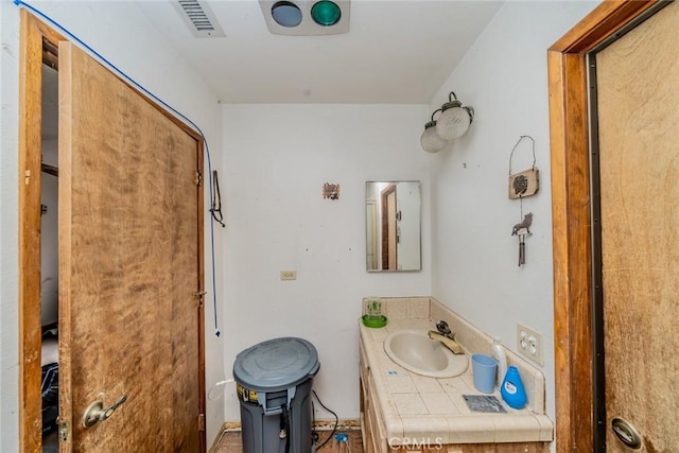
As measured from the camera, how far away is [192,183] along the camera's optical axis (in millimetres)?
1527

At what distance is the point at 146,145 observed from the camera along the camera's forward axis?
1095 millimetres

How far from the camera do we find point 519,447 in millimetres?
898

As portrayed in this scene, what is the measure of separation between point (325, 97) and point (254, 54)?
59 centimetres

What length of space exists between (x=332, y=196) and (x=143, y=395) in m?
1.48

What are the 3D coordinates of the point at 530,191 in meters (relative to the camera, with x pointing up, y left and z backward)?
(0.13, -0.70, -0.95)

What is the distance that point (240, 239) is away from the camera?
77.3 inches

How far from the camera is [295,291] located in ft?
6.45

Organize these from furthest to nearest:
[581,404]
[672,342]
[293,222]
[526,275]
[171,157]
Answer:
[293,222] > [171,157] > [526,275] > [581,404] > [672,342]

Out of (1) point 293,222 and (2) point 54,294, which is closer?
(2) point 54,294

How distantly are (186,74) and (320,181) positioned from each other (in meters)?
1.03

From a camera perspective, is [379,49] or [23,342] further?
[379,49]

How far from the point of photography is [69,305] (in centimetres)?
72

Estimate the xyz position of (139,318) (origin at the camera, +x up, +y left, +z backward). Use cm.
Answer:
(-37, 79, -103)

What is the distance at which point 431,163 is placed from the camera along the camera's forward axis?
77.2 inches

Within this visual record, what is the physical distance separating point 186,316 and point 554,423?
5.46 feet

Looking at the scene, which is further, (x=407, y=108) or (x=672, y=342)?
(x=407, y=108)

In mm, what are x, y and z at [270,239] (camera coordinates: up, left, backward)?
(-97, 527, -1969)

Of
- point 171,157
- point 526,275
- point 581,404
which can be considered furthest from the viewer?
point 171,157

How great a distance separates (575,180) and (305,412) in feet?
5.60

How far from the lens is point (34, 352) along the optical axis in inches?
27.5

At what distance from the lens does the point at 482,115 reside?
4.17 feet

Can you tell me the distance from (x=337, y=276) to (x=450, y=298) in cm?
79
